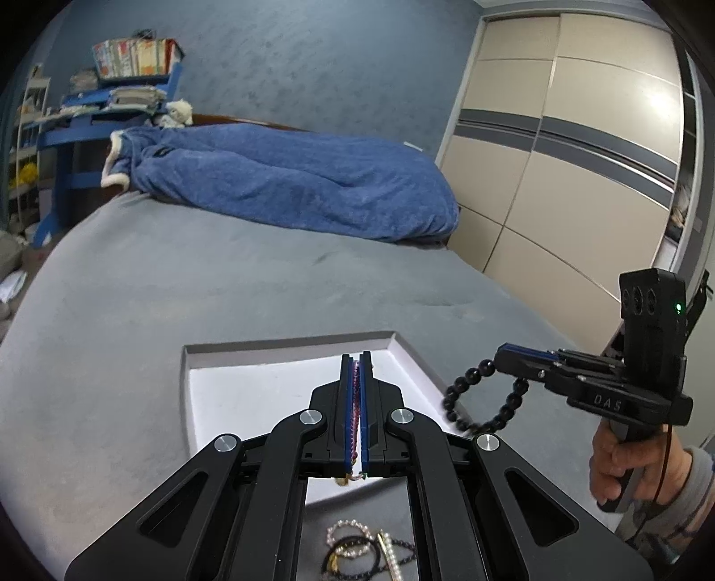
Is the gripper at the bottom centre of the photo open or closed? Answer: The gripper is closed, with its jaws pinched around a thin reddish strand.
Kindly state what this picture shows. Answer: This picture shows two gripping devices handling beaded jewellery above a bed in a bedroom.
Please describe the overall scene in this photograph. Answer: The photograph shows a bedroom with a large bed covered in grey fabric, on which a shallow white tray and several pieces of beaded jewellery have been placed. A hand on the right holds a second gripping device from which a bracelet hangs. A folded blanket, a cluttered desk with books and a tall sliding-door wardrobe are visible in the background.
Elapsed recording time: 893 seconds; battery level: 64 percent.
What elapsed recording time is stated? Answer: The stated elapsed recording time is 893 seconds.
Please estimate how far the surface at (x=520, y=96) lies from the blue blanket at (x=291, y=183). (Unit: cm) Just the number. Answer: 159.1
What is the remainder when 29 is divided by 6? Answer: The remainder is 5.
